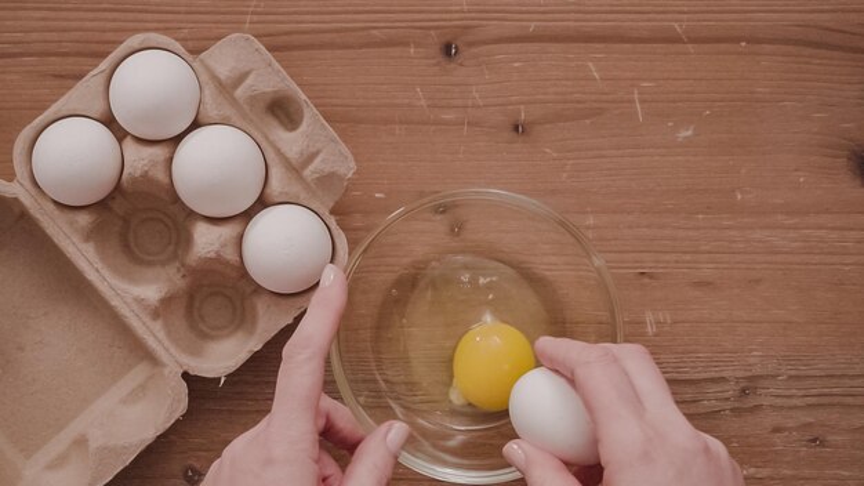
To fit around the egg yolk, the fingers should spread 44mm.
Along its longest axis, the white egg at (554, 417) measures 51mm.
The distance separating the white egg at (554, 417) and the egg yolk at (490, 363) is roughly 65mm.
